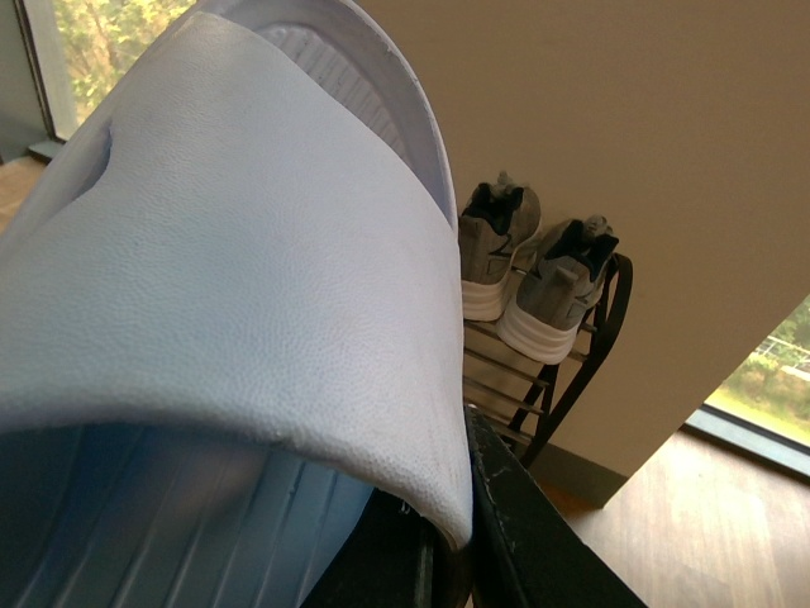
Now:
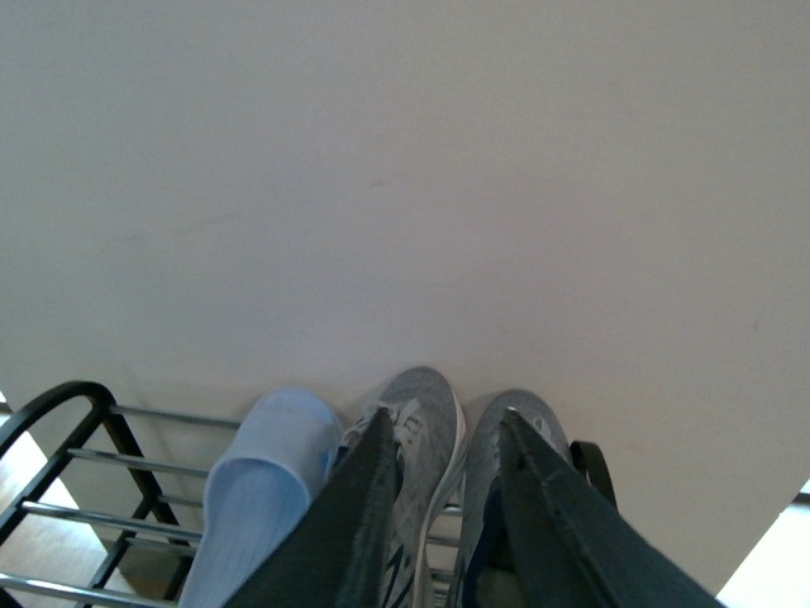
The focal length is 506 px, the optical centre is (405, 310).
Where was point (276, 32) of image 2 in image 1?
out of view
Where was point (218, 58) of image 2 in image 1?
out of view
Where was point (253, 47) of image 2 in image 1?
out of view
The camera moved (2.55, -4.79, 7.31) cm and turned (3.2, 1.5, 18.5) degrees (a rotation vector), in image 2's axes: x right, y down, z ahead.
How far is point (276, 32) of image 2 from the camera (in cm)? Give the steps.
Same point in image 1: out of view, so can't triangulate
Depth ≈ 32.2 cm
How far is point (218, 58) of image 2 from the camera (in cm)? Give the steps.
Same point in image 1: out of view, so can't triangulate
Depth ≈ 33.7 cm
